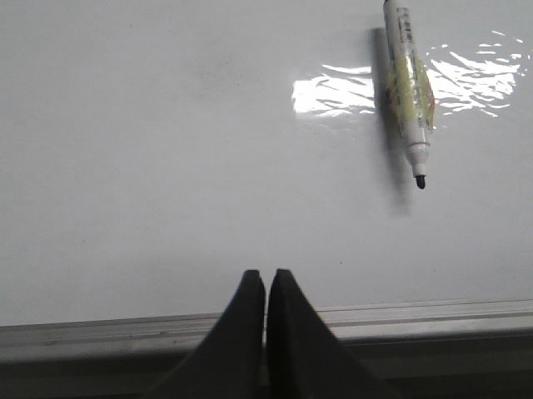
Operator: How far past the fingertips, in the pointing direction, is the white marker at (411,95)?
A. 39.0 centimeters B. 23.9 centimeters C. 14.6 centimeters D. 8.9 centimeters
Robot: C
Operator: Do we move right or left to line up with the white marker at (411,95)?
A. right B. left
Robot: A
